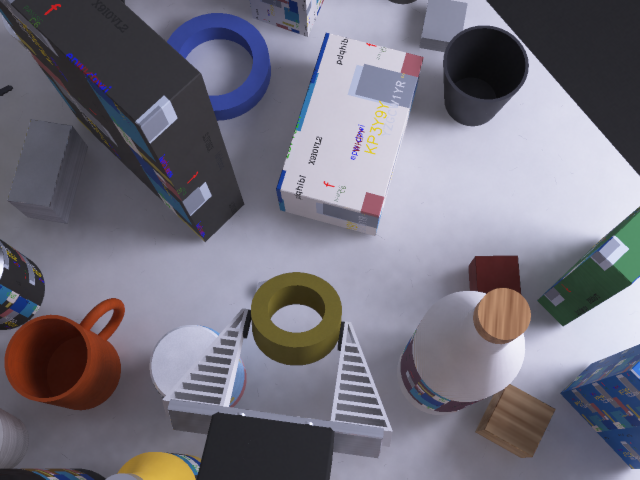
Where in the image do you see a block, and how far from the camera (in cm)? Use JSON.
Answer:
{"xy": [442, 23], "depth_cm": 82.8}

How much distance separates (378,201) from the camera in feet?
2.40

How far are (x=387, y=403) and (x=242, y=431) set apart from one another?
0.37 metres

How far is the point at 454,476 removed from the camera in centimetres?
73.0

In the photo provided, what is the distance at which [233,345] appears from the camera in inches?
17.68

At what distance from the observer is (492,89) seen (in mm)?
827

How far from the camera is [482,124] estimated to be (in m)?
0.82

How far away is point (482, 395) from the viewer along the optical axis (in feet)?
1.85

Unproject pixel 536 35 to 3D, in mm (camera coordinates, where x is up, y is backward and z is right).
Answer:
(425, -1696, 450)

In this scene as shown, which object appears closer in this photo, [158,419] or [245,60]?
[158,419]

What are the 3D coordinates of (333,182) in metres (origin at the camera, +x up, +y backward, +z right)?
(0.052, -0.738, 0.012)

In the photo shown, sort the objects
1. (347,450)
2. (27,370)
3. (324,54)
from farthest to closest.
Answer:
1. (324,54)
2. (27,370)
3. (347,450)

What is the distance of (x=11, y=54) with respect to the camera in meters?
0.85

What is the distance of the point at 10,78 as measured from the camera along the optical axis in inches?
33.15

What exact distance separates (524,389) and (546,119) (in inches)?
10.70

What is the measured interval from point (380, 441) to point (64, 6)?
35.7 cm

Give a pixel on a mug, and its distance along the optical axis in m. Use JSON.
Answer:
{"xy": [62, 359], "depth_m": 0.759}

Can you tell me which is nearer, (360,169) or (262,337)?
(262,337)

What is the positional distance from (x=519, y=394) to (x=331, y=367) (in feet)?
0.56
